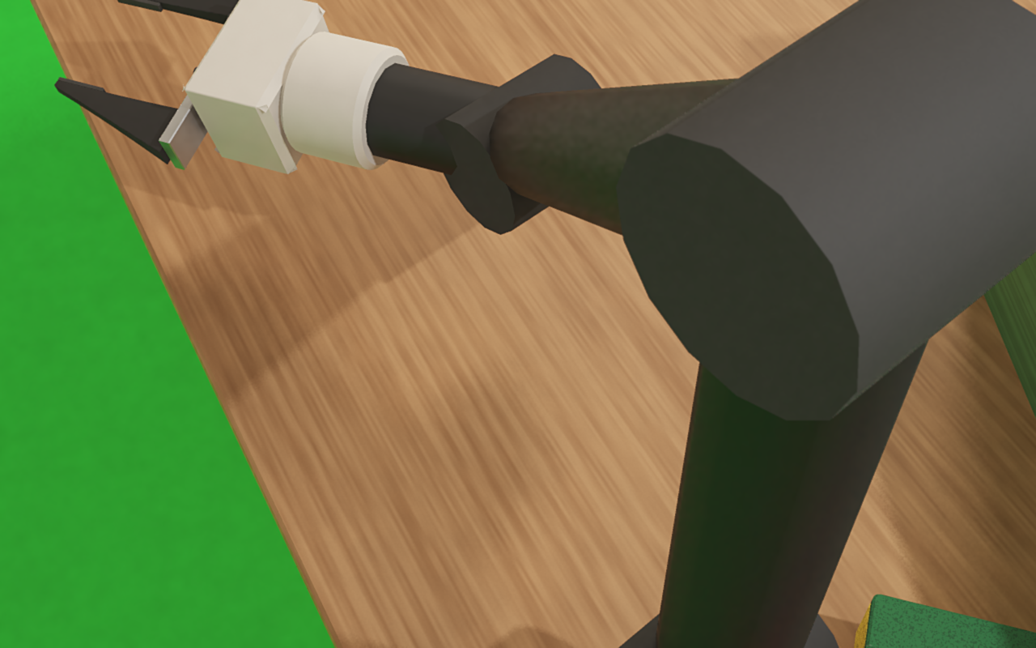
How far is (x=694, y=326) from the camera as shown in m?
0.238

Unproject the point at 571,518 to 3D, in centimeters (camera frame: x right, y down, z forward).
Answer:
(2.4, 8.8, 57.7)

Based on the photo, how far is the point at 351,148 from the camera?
1.897 ft

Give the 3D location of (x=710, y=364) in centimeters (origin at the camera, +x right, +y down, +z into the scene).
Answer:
(3.6, 0.8, 24.2)

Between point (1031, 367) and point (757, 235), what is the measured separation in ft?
1.465

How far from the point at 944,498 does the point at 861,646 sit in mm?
99

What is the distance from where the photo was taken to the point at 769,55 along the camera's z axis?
753mm

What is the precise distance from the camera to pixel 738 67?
74.7 centimetres

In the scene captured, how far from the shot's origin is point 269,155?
1.986 ft

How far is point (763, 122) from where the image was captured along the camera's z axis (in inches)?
8.00

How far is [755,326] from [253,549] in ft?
4.344

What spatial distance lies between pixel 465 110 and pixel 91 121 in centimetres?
28.8

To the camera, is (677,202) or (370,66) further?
(370,66)

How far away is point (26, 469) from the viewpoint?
1.542 m

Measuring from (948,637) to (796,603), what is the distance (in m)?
0.208

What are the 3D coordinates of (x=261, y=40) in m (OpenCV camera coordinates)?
(-0.119, -0.131, 0.591)

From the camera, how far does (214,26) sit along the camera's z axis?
77.9cm

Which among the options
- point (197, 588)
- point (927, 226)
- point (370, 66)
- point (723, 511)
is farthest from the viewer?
point (197, 588)

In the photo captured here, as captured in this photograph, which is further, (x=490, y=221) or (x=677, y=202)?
(x=490, y=221)

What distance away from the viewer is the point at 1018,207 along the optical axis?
21.2 cm

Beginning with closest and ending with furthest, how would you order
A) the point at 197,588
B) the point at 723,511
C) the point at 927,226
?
the point at 927,226 → the point at 723,511 → the point at 197,588

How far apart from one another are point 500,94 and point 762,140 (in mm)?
364

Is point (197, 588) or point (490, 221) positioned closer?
point (490, 221)
